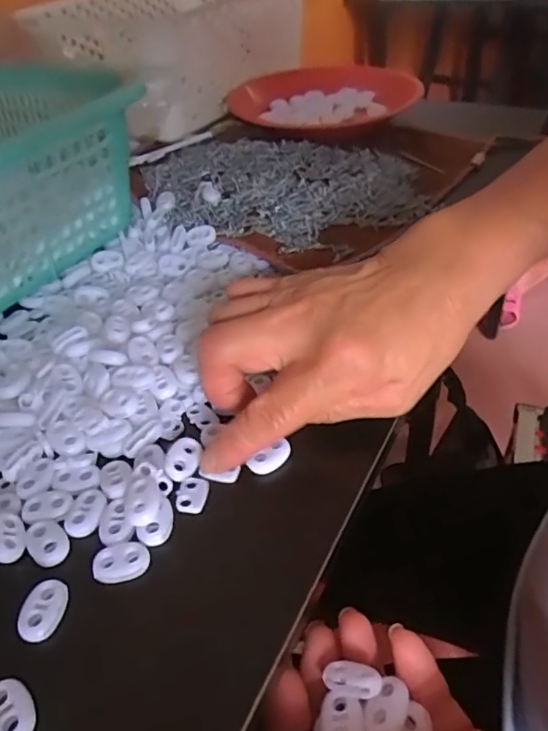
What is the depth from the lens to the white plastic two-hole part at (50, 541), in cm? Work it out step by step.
Edges: (47, 520), (47, 567)
Real span parallel to the image plane ≈ 2.0 cm
Span in pixels = 567 − 520 = 47 px
Focal length ≈ 560 px
Depth = focal length × real span ÷ span in pixels = 560 × 2.0 ÷ 47 = 23.8 cm
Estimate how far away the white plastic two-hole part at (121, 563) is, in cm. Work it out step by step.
Edges: (92, 570), (150, 555)
Real span parallel to the image plane ≈ 2.5 cm
Span in pixels = √((150 − 92)² + (570 − 555)²) = 60 px
Depth = focal length × real span ÷ span in pixels = 560 × 2.5 ÷ 60 = 23.3 cm
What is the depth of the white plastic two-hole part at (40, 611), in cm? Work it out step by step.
Edges: (58, 580), (27, 642)
Real span parallel to the image plane ≈ 2.7 cm
Span in pixels = √((58 − 27)² + (642 − 580)²) = 69 px
Depth = focal length × real span ÷ span in pixels = 560 × 2.7 ÷ 69 = 21.9 cm
